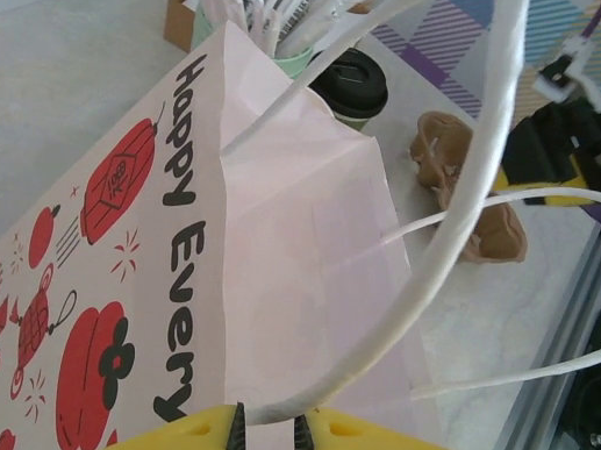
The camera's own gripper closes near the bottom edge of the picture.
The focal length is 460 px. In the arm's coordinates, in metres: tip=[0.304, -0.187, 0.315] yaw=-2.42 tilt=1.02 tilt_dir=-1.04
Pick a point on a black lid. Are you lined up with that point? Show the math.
Black lid: pixel (353, 83)
Spot straight below the gripper: (271, 430)
Gap right in the picture ≈ 0.138 m
Gap up in the picture ≈ 0.355 m
Picture right, in the arm's axes = (cos(yaw), sin(yaw)) = (cos(-2.42), sin(-2.42)) = (-0.751, -0.661)
Picture up, in the arm's axes = (-sin(yaw), cos(yaw)) = (0.661, -0.751)
Move = gap right · picture right + gap up · picture up = 0.138 · (-0.751, -0.661) + 0.355 · (0.661, -0.751) = (0.131, -0.358) m
Target = tip + move = (0.304, -0.187) + (0.131, -0.358) = (0.435, -0.545) m
Distance to move = √(0.131² + (-0.358)²) = 0.381 m
Lined up (within 0.02 m)? 0.381 ≥ 0.02, so no
